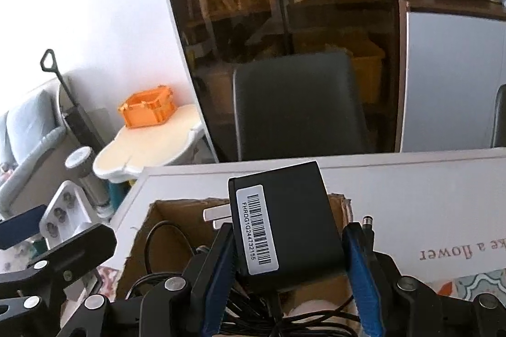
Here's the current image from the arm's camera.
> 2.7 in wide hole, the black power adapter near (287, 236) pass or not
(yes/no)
Yes
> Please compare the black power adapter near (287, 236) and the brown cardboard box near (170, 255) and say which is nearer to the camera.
The black power adapter
